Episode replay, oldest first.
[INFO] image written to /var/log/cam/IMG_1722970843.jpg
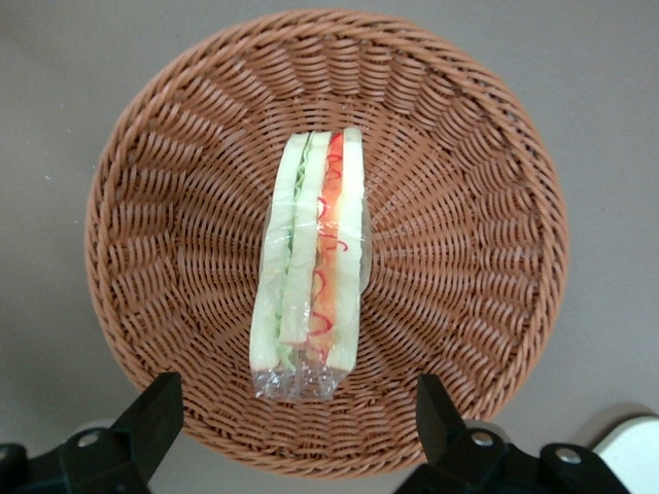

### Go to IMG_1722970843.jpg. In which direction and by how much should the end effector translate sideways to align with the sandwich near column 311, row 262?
0.002 m to the right.

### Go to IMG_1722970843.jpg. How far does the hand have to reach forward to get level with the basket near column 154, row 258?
About 0.119 m.

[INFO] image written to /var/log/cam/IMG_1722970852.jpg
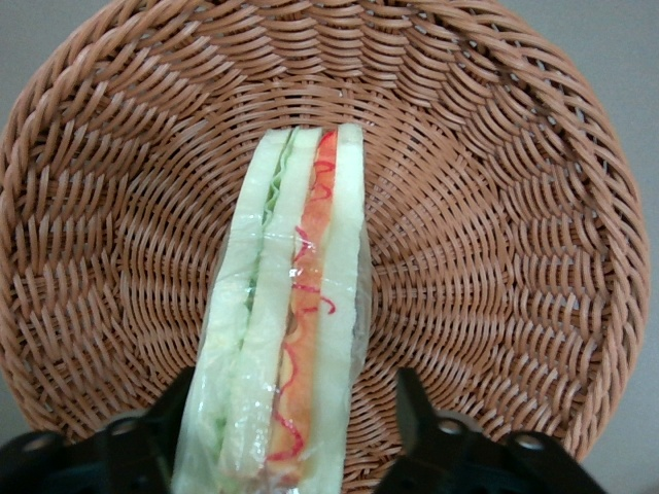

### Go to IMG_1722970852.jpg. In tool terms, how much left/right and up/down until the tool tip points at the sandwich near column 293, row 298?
0.001 m to the left, then 0.041 m up.

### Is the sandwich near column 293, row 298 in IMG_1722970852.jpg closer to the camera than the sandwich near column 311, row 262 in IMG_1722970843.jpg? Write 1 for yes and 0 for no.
1

